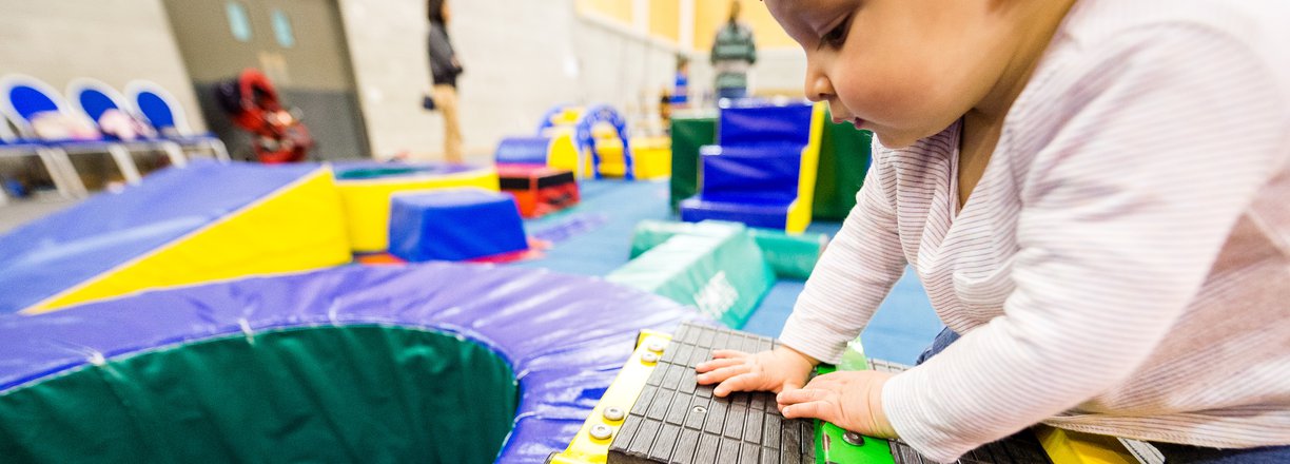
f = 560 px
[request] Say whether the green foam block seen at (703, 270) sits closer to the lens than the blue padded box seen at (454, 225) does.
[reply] yes
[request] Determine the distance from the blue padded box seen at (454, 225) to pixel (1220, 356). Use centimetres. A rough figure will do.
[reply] 171
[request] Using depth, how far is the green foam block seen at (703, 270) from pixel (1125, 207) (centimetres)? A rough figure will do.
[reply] 92
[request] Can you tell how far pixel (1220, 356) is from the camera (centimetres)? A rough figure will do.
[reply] 54
